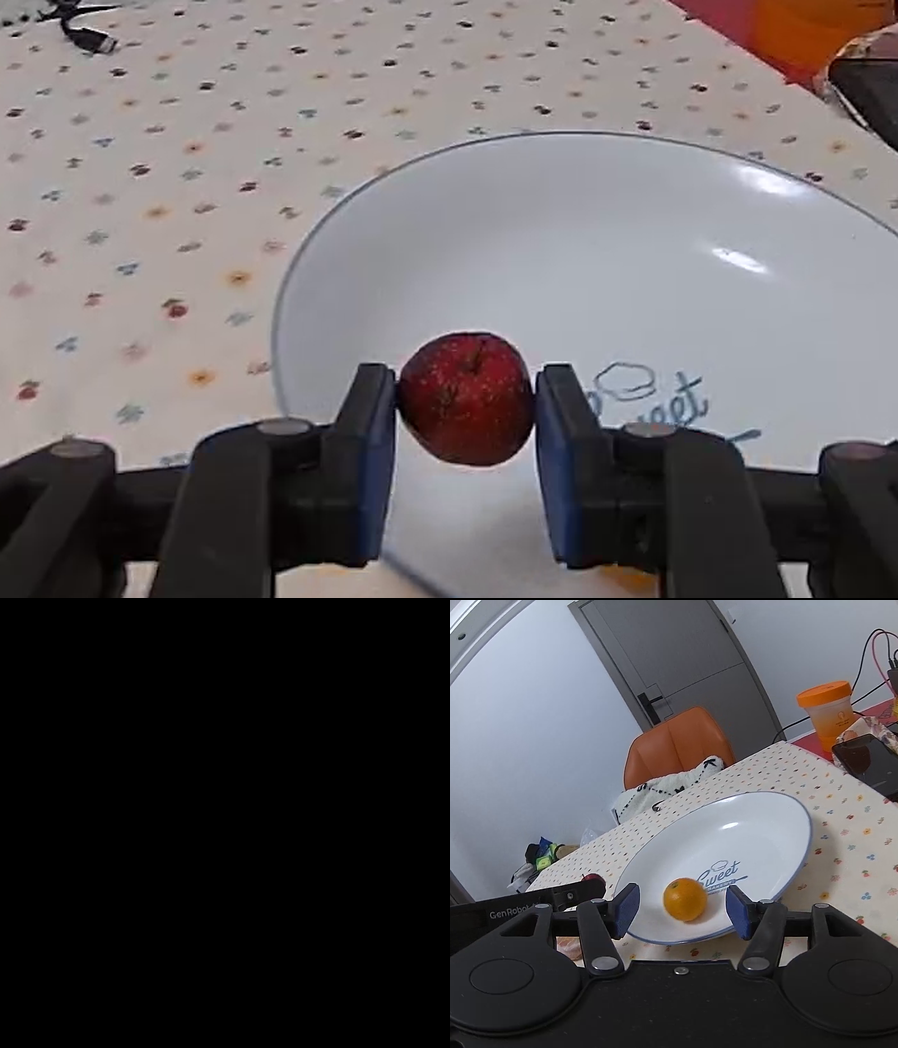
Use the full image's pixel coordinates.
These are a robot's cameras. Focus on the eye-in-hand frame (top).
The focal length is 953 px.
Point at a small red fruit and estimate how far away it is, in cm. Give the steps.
Pixel: (465, 398)
Edges: (466, 330), (466, 467)
Size in the image = 467 - 330 = 137 px
Physical size ≈ 2.2 cm
Distance from the camera = focal length × physical size / size in the image = 953 × 2.2 / 137 = 15.3 cm
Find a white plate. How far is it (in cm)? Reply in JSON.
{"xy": [736, 258], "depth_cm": 31.4}
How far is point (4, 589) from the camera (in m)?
0.063
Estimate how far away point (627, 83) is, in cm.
46.3
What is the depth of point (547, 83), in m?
0.451
